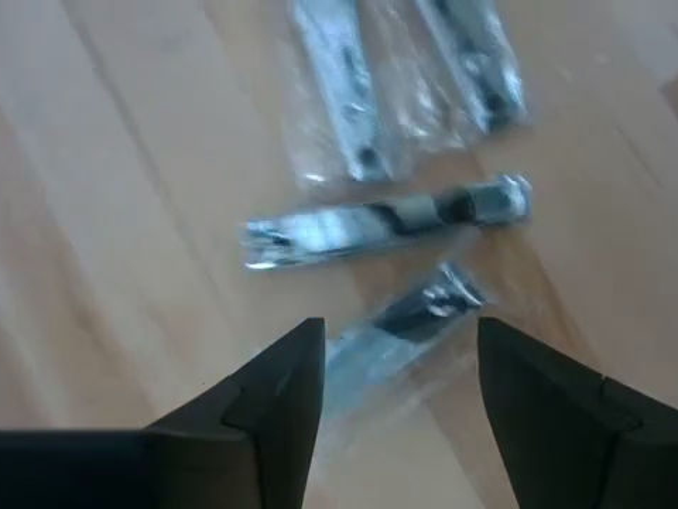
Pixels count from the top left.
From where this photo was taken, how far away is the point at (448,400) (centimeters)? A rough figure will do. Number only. 13
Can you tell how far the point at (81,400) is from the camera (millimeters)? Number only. 171
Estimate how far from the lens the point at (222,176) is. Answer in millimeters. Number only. 144
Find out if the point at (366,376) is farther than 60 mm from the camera Yes.
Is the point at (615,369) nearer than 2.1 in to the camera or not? No.
